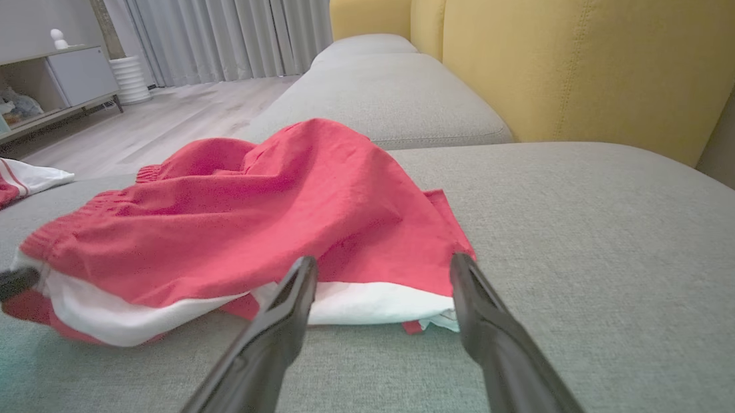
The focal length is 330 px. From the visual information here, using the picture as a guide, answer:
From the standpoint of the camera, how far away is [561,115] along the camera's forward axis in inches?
21.87

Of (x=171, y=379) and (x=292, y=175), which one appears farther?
(x=292, y=175)

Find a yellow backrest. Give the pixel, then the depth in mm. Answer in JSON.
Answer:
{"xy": [586, 58], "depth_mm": 504}

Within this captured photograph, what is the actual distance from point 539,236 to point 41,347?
1.137 feet

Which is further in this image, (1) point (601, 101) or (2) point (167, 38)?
(2) point (167, 38)

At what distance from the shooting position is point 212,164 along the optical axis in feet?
0.942

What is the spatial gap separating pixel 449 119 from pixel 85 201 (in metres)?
0.577

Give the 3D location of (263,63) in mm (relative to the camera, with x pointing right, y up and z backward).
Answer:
(-1040, 1430, -3468)

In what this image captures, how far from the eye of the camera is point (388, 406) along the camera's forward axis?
15.2 centimetres

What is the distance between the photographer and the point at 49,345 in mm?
196

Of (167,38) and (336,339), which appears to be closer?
(336,339)

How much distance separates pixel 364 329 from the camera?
18.7 centimetres

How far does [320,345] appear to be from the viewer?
0.593 feet

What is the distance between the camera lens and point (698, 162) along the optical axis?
1.876 feet

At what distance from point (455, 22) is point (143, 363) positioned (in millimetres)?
1356

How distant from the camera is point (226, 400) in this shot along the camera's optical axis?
0.196 ft

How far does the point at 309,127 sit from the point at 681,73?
1.923 ft

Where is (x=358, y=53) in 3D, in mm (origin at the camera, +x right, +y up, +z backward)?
(-40, 736, -1667)
